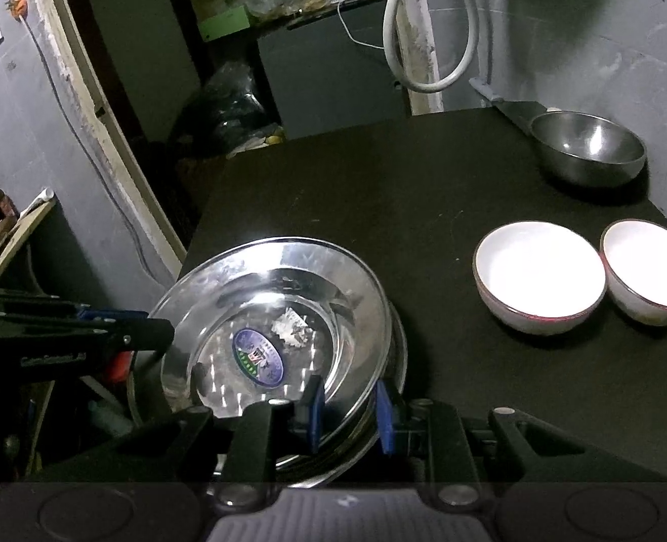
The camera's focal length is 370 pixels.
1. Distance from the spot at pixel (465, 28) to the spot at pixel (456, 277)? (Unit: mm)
613 millimetres
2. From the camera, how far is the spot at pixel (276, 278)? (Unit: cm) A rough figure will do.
24 centimetres
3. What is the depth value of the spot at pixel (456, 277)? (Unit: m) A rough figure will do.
0.27 metres
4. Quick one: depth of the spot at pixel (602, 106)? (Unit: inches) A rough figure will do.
12 inches
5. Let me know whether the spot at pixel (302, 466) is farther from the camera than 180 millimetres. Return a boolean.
false
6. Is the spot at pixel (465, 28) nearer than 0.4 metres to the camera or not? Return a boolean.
false
